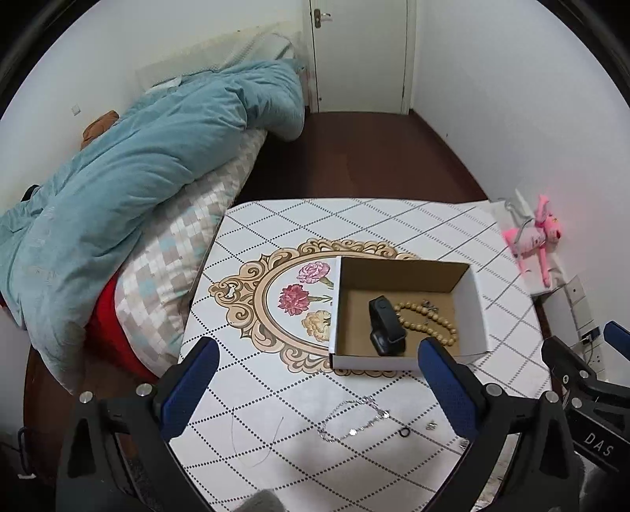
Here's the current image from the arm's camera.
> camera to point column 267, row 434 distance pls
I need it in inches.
Approx. 9.1 inches.
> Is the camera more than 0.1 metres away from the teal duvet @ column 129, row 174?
Yes.
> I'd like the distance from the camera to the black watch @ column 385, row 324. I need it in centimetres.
Approx. 25.4 centimetres.
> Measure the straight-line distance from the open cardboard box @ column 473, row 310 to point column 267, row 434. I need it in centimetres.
Approx. 29.3 centimetres.
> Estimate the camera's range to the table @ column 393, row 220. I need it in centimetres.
Approx. 41.7 centimetres.
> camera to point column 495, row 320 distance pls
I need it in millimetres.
Approx. 292 millimetres.
